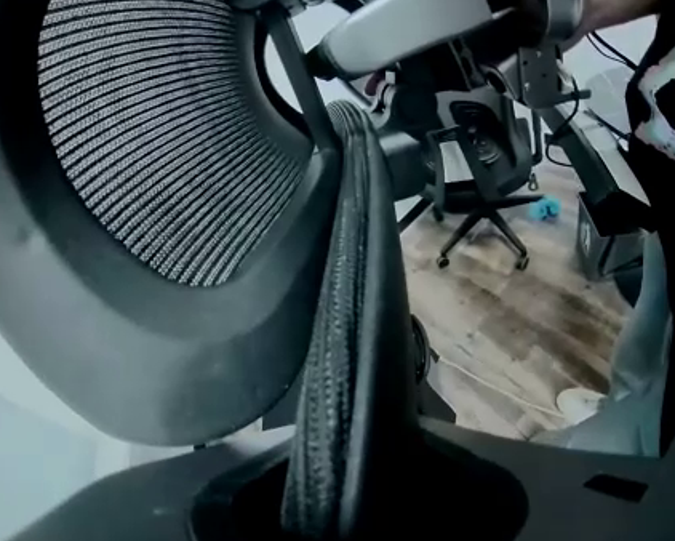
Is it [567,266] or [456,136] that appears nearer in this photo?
[456,136]

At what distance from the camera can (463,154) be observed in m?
0.682

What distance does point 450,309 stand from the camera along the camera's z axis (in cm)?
99.5

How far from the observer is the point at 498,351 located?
773mm

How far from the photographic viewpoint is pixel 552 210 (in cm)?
90.8

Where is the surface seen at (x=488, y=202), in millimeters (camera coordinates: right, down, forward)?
(534, -254, 766)

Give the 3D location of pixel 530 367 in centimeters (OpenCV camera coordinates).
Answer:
(69.0, 33.2, 67.0)

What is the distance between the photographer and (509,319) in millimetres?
817

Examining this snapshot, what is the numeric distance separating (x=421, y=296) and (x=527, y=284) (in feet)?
1.579

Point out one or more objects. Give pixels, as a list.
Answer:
- backrest [343, 357]

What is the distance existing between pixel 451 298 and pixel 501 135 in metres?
0.688

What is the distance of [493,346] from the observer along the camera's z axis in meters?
0.794

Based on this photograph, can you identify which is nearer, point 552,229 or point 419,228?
point 552,229

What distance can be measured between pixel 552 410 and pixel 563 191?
3.605 ft

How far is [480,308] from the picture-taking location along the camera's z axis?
0.918 metres

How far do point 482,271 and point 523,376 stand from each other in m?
0.510

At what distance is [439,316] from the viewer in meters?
1.009

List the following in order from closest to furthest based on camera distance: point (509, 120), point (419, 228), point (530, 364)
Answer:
point (509, 120) → point (530, 364) → point (419, 228)
